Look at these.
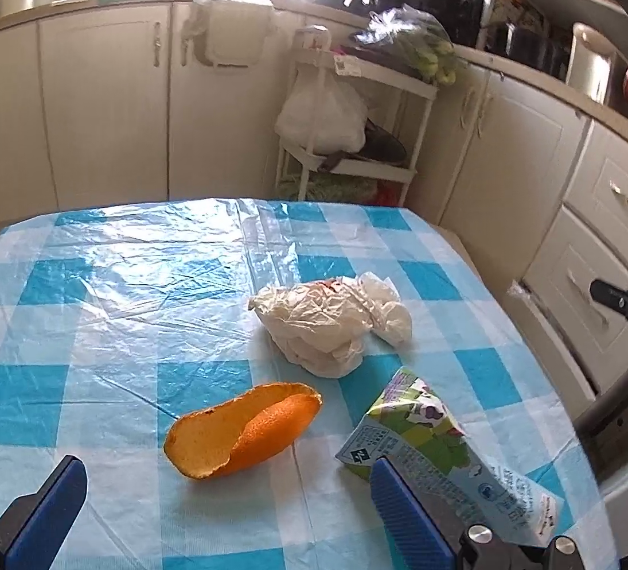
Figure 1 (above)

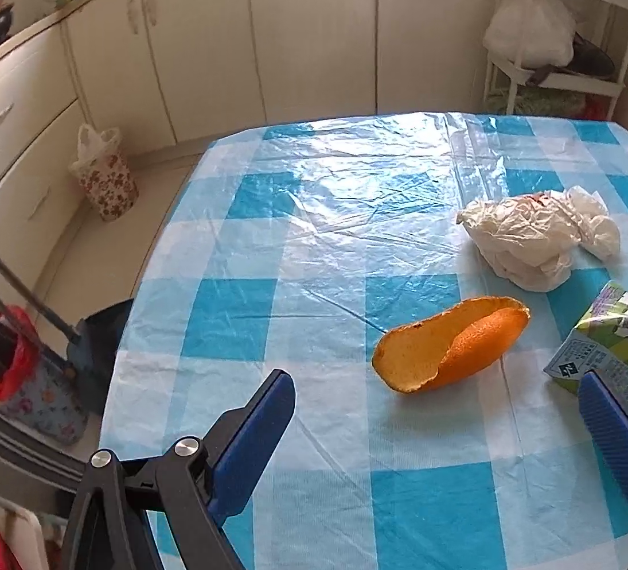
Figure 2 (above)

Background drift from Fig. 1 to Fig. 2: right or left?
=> right
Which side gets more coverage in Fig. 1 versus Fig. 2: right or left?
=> right
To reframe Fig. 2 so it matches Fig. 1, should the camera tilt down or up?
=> up
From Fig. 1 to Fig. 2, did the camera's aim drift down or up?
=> down
